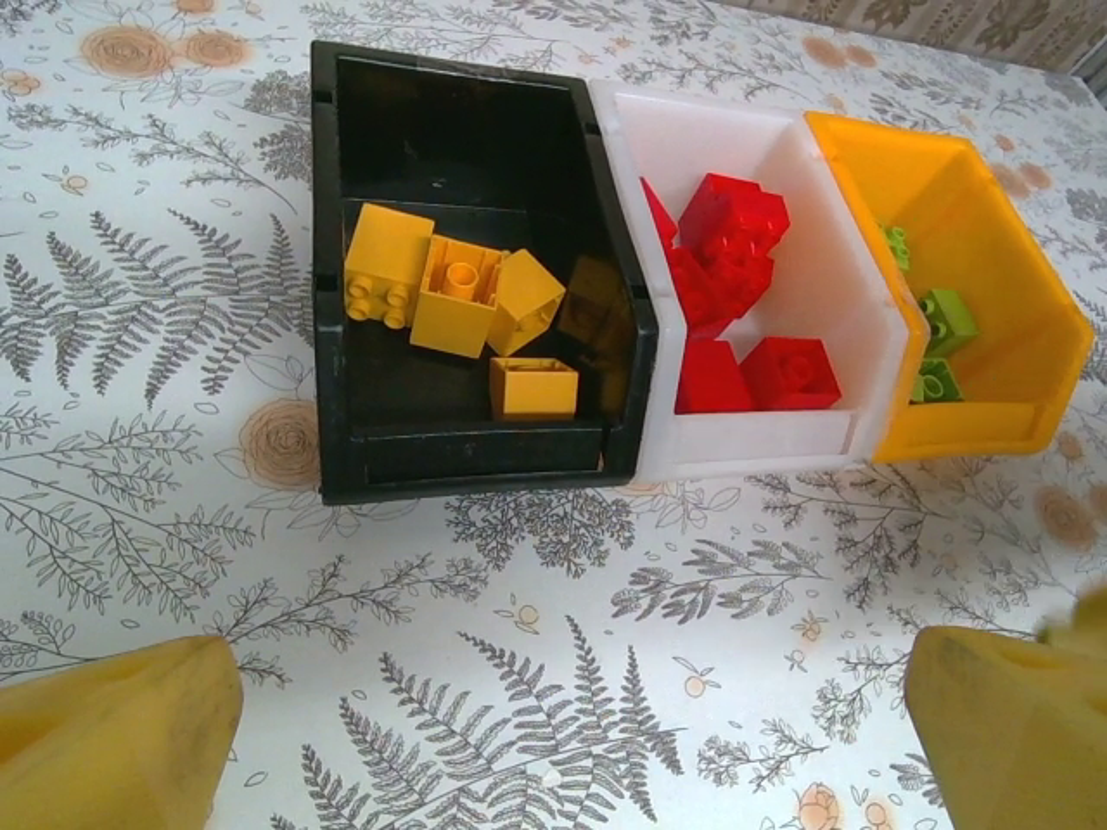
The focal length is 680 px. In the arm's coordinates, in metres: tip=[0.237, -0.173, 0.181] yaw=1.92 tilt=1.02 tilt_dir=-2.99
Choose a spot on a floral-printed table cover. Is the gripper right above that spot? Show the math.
Floral-printed table cover: at (675, 656)
Where the gripper would land: (421, 755)
Error right in the picture ≈ 0.099 m
Error up in the picture ≈ 0.037 m
Picture right, in the arm's axes = (cos(yaw), sin(yaw)) = (cos(1.92), sin(1.92)) = (-0.342, 0.940)
Picture up, in the arm's axes = (-sin(yaw), cos(yaw)) = (-0.940, -0.342)
Move = error right × picture right + error up × picture up = 0.099 × (-0.342, 0.940) + 0.037 × (-0.940, -0.342) = (-0.069, 0.080) m
New position = tip + move = (0.237, -0.173) + (-0.069, 0.080) = (0.168, -0.093) m
Length of the move = √((-0.069)² + 0.080²) = 0.106 m
Lined up (within 0.02 m)? 0.106 ≥ 0.02, so no
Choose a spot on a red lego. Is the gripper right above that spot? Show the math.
Red lego: at (789, 376)
Where the gripper would land: (421, 755)
Error right in the picture ≈ 0.146 m
Error up in the picture ≈ 0.154 m
Picture right, in the arm's axes = (cos(yaw), sin(yaw)) = (cos(1.92), sin(1.92)) = (-0.342, 0.940)
Picture up, in the arm's axes = (-sin(yaw), cos(yaw)) = (-0.940, -0.342)
Move = error right × picture right + error up × picture up = 0.146 × (-0.342, 0.940) + 0.154 × (-0.940, -0.342) = (-0.195, 0.085) m
New position = tip + move = (0.237, -0.173) + (-0.195, 0.085) = (0.042, -0.088) m
Length of the move = √((-0.195)² + 0.085²) = 0.213 m
Lined up (within 0.02 m)? 0.213 ≥ 0.02, so no
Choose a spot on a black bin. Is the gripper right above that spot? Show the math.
Black bin: at (486, 151)
Where the gripper would land: (421, 755)
Error right in the picture ≈ 0.000 m
Error up in the picture ≈ 0.258 m
Picture right, in the arm's axes = (cos(yaw), sin(yaw)) = (cos(1.92), sin(1.92)) = (-0.342, 0.940)
Picture up, in the arm's axes = (-sin(yaw), cos(yaw)) = (-0.940, -0.342)
Move = error right × picture right + error up × picture up = 0.000 × (-0.342, 0.940) + 0.258 × (-0.940, -0.342) = (-0.243, -0.088) m
New position = tip + move = (0.237, -0.173) + (-0.243, -0.088) = (-0.006, -0.261) m
Length of the move = √((-0.243)² + (-0.088)²) = 0.258 m
Lined up (within 0.02 m)? 0.258 ≥ 0.02, so no
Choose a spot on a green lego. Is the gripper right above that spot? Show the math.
Green lego: at (952, 320)
Where the gripper would land: (421, 755)
Error right in the picture ≈ 0.268 m
Error up in the picture ≈ 0.218 m
Picture right, in the arm's axes = (cos(yaw), sin(yaw)) = (cos(1.92), sin(1.92)) = (-0.342, 0.940)
Picture up, in the arm's axes = (-sin(yaw), cos(yaw)) = (-0.940, -0.342)
Move = error right × picture right + error up × picture up = 0.268 × (-0.342, 0.940) + 0.218 × (-0.940, -0.342) = (-0.297, 0.177) m
New position = tip + move = (0.237, -0.173) + (-0.297, 0.177) = (-0.060, 0.004) m
Length of the move = √((-0.297)² + 0.177²) = 0.346 m
Lined up (within 0.02 m)? 0.346 ≥ 0.02, so no
